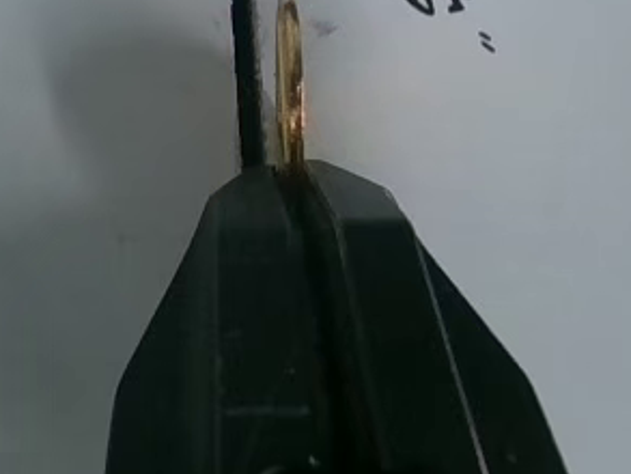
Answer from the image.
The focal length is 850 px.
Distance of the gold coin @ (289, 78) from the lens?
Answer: 10.6cm
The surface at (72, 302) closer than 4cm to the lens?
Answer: No
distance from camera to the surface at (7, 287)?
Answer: 9.8cm
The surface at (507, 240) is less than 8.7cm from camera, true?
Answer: No
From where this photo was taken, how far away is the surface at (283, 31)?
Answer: 10.7cm
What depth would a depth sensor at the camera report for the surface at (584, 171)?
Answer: 11.9cm
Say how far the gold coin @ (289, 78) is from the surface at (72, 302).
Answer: 3.8cm
